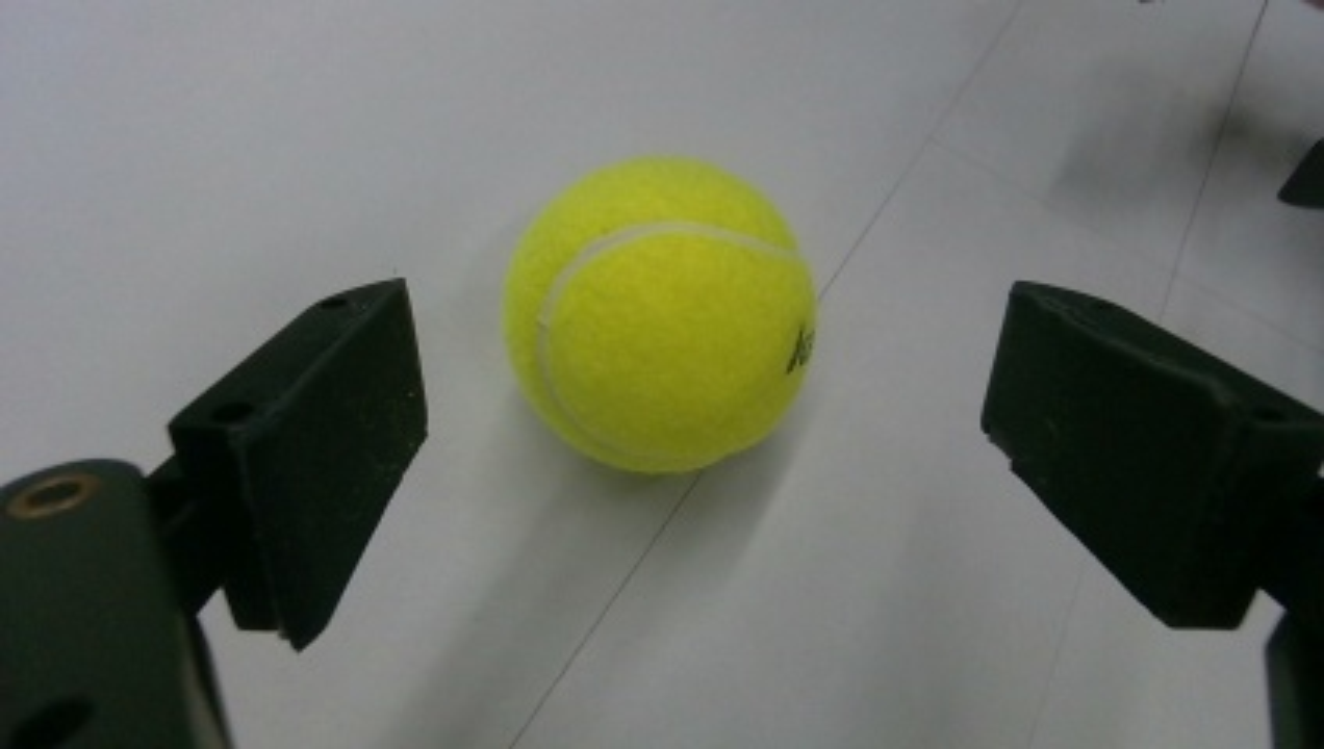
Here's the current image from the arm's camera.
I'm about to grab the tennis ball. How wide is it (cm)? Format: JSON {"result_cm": 6}
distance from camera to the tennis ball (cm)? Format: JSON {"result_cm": 12}
